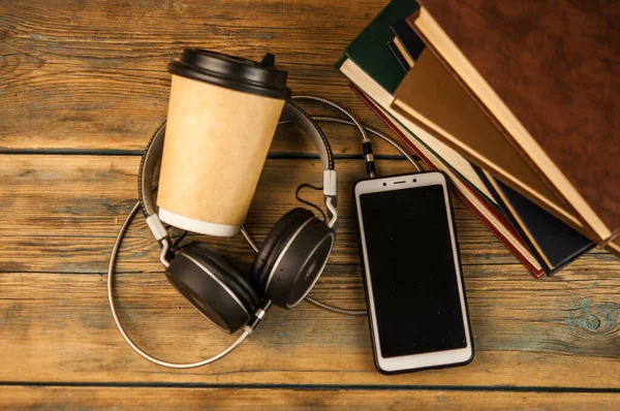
[request] Quick one: depth of the paper coffee cup located at [217, 139] (centimeters)? A rough figure will do. Digits only.
[reply] 56
[request] Does the spot at [300, 19] or the black headphone sit farther from the camera?
[reply] spot at [300, 19]
[request] For the log: distance between the headphone headband located at [284, 118] and the white smartphone located at [412, 273] (centimeters)? A rough figure will do. Digits only.
[reply] 16
[request] Where along the depth axis is the black plastic cup lid, counting from the camera (centimeters)? A rough figure will do. Digits only.
[reply] 53
[request] Identify whichever of the spot at [584, 139] and the white smartphone lies farther from the camera.
[reply] white smartphone
[request] Work out whether the spot at [276, 255] or the spot at [49, 77] is the more distant one.
[reply] spot at [49, 77]
[request] From this vantage point, how far off is the headphone headband (centimeters)? A rough figure will do. Digits only.
[reply] 63
